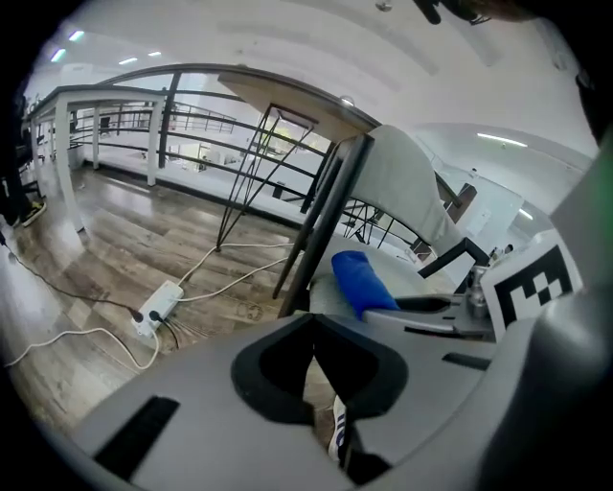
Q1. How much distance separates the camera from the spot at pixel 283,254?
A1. 868 mm.

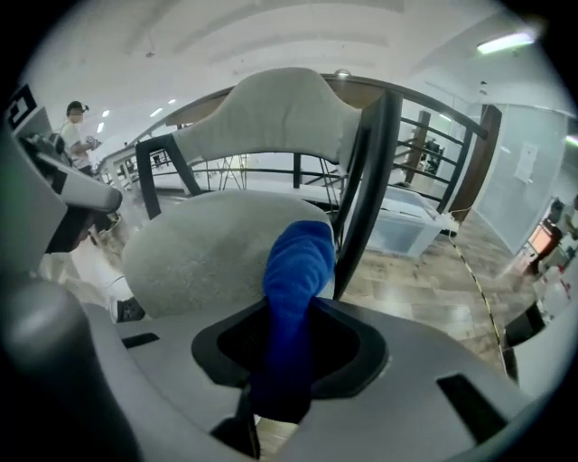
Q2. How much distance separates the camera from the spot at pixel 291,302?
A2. 85 mm.

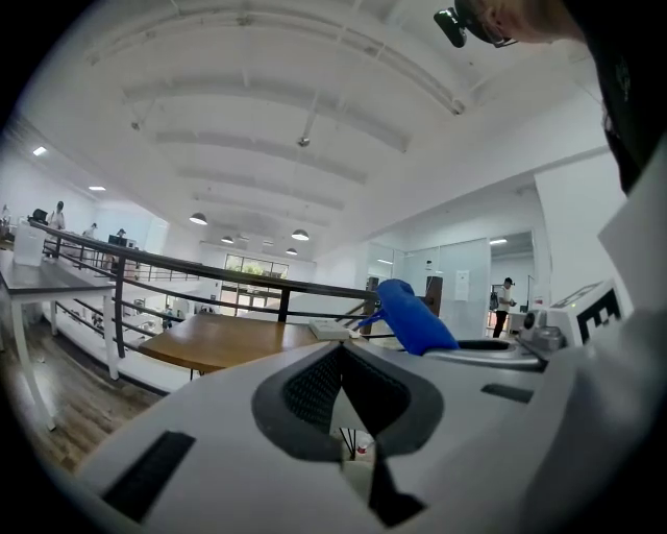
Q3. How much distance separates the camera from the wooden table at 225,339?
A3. 541 mm.

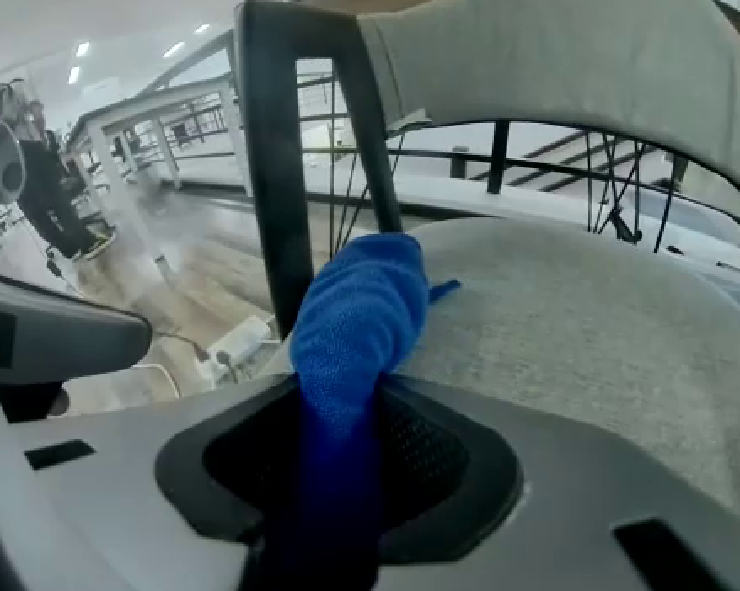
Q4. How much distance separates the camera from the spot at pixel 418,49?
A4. 167 mm.

